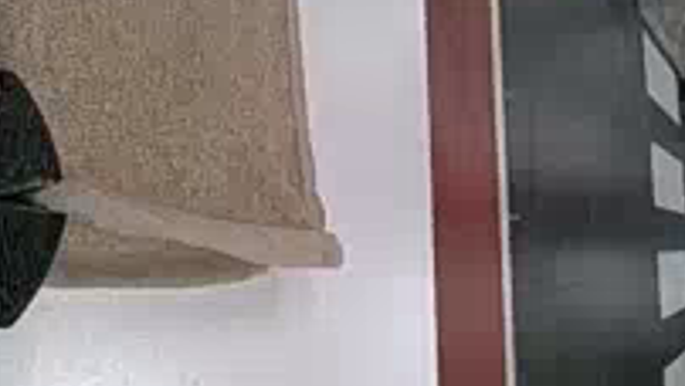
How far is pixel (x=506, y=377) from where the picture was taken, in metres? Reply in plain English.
Approximately 3.10 meters.
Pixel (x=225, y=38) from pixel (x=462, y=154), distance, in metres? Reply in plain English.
Approximately 2.59 meters.
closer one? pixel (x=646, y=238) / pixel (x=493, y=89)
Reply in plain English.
Pixel (x=493, y=89), by the look of it.
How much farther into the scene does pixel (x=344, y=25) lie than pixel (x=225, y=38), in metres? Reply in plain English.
Estimated 0.09 meters.
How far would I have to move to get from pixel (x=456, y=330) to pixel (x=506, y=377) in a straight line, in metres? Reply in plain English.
They're about 0.54 meters apart.
